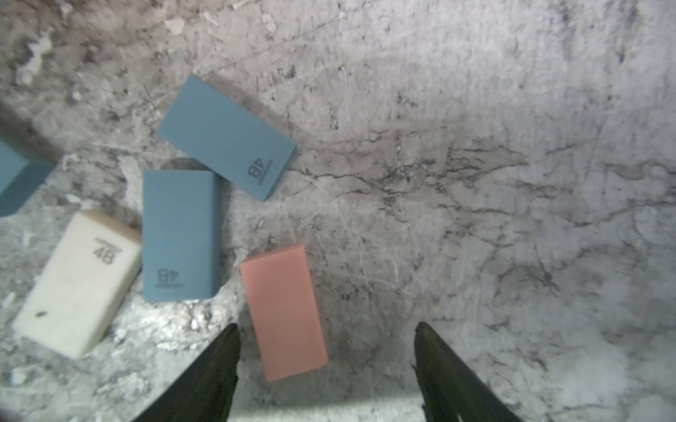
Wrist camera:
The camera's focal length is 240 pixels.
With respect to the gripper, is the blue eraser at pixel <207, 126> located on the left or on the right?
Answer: left
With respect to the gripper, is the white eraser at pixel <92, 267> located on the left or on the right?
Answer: left
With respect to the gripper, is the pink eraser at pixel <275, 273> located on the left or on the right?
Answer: left
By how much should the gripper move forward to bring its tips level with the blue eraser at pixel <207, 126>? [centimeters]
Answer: 2.6 centimeters
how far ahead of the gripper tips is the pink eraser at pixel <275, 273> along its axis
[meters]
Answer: 0.006 meters
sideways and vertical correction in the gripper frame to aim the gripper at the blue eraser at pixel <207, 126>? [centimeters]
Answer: left: 4.5 centimeters, up: 7.3 centimeters
